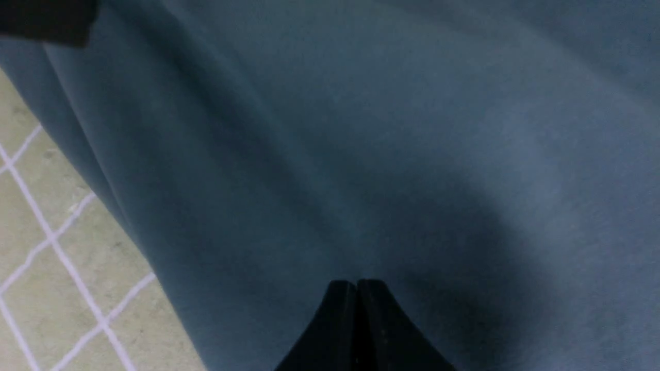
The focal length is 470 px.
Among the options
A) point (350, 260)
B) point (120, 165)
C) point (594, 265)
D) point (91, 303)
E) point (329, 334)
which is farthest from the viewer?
point (91, 303)

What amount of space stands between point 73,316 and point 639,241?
0.214 m

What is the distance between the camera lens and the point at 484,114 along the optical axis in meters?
0.143

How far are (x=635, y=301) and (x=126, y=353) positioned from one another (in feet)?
0.602

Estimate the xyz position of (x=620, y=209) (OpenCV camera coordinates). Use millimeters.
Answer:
(77, 4, 129)

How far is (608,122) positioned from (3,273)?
0.834 ft

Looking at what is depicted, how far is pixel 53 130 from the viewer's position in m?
0.202

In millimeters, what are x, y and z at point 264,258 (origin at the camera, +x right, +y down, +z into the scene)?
(-26, 22, 159)

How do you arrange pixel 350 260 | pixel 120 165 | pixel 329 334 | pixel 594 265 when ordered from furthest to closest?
pixel 120 165, pixel 350 260, pixel 594 265, pixel 329 334

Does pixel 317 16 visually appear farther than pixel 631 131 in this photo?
Yes

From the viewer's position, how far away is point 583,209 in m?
0.131

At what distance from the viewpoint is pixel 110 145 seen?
176 millimetres

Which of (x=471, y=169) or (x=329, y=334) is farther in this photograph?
(x=471, y=169)

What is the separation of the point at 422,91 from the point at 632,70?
59 mm

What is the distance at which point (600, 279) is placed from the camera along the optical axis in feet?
0.422

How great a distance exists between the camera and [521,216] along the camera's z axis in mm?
135

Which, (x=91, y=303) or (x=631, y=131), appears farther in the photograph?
(x=91, y=303)

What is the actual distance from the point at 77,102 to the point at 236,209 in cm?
7.9

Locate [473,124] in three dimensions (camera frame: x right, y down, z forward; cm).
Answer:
(4.1, -2.1, 14.3)

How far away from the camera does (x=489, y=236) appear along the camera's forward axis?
13.8 cm

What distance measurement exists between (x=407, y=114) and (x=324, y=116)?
29 mm

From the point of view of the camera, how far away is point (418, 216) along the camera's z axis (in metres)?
0.145

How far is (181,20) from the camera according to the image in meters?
0.174
